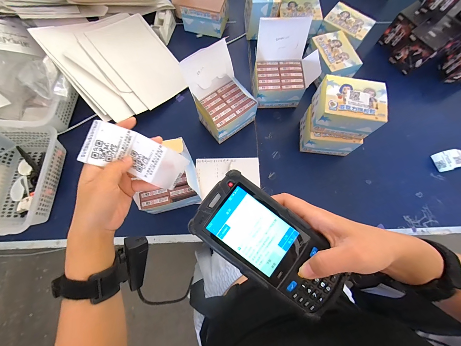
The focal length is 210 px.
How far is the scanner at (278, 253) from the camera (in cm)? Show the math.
Edges: (206, 196), (338, 296)
Physical size ≈ 15.4 cm
Size in the image = sqrt((338 - 206)^2 + (296 - 196)^2) = 166 px
Depth = focal length * physical size / size in the image = 210 * 15.4 / 166 = 19.5 cm
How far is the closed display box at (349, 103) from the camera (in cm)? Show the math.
Edges: (311, 105), (387, 105)
Physical size ≈ 18.4 cm
Size in the image = 387 - 311 = 76 px
Depth = focal length * physical size / size in the image = 210 * 18.4 / 76 = 50.8 cm
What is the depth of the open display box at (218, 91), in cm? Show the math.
Edges: (197, 50), (238, 131)
Physical size ≈ 24.1 cm
Size in the image = sqrt((238 - 197)^2 + (131 - 50)^2) = 91 px
Depth = focal length * physical size / size in the image = 210 * 24.1 / 91 = 55.6 cm
